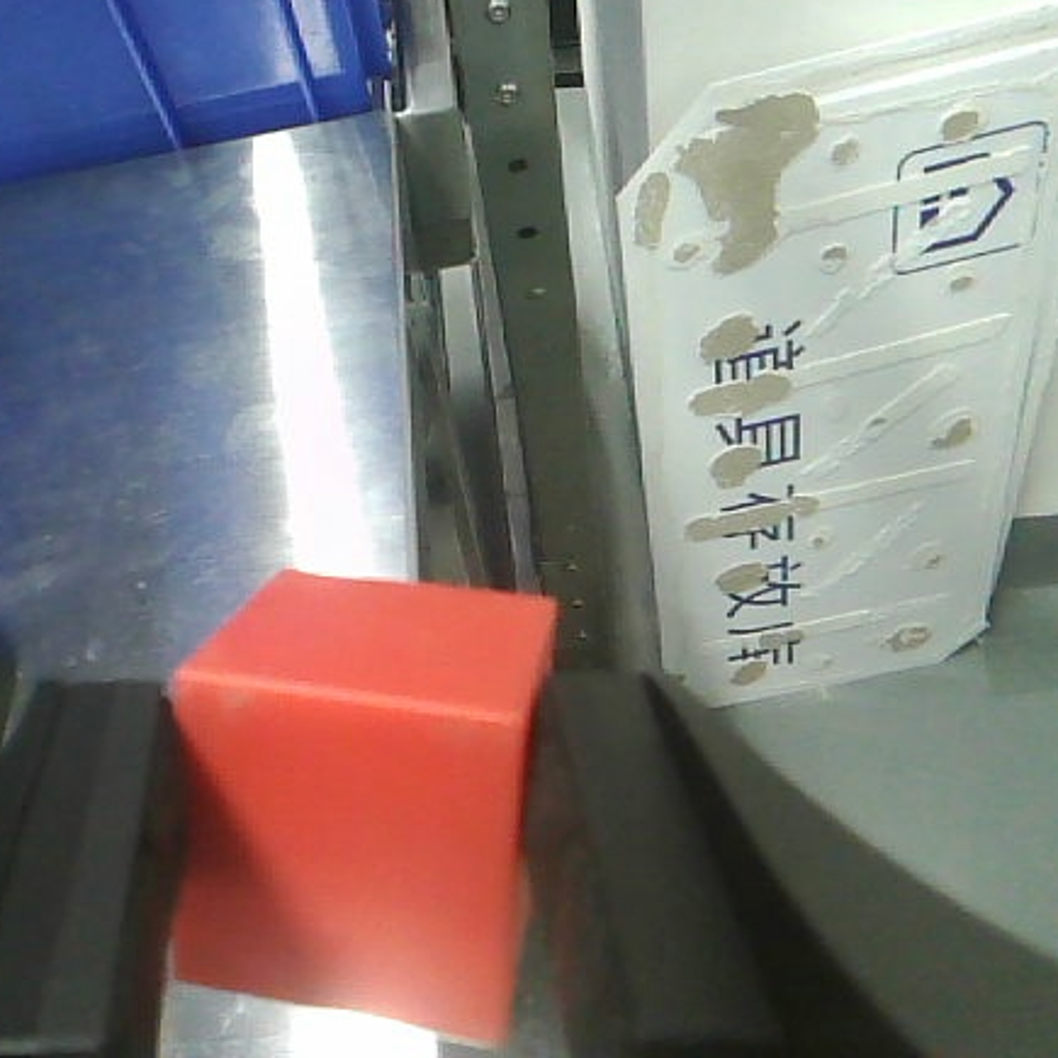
narrower than 2 centimetres, the red block? (yes/no)
No
